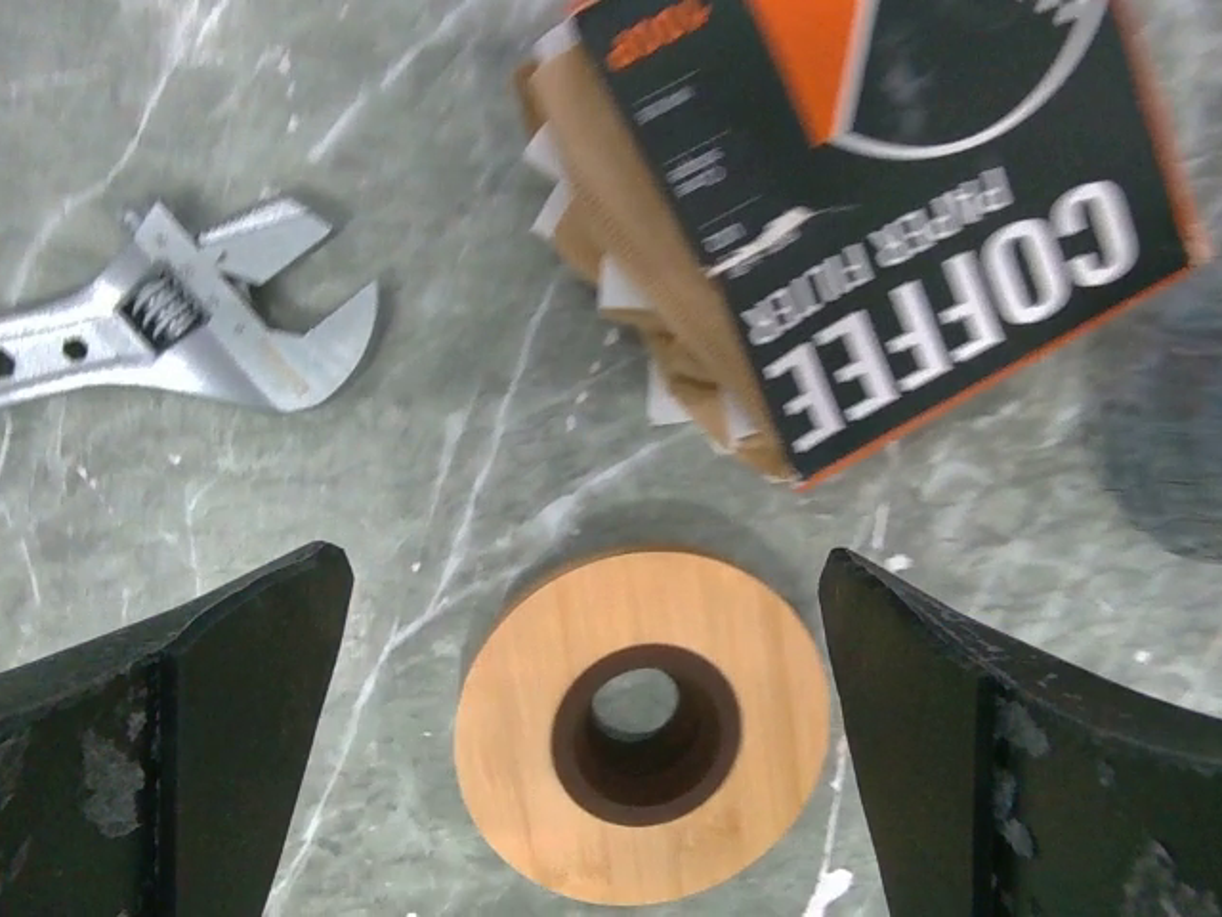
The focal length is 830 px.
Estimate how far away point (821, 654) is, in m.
0.288
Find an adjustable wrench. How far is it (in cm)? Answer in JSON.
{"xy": [189, 327], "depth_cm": 22.8}
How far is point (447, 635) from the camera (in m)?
0.269
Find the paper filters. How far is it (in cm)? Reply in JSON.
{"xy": [617, 230], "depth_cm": 21.0}
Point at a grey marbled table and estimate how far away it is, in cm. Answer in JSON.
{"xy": [0, 115], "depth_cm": 22.5}
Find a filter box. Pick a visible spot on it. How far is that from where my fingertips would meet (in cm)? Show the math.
Where the fingertips would meet: at (580, 561), depth ≈ 14.9 cm
Filter box: at (953, 174), depth ≈ 21.1 cm
Forward = object depth - fingertip depth = 21.1 - 14.9 = 6.2 cm
Right of the fingertips ≈ 9.3 cm
Down from the fingertips ≈ -9.2 cm
Straight-line distance = sqrt(forward^2 + right^2 + down^2) = sqrt(6.2^2 + 9.3^2 + (-9.2)^2) = 14.5 cm
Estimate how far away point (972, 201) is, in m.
0.213
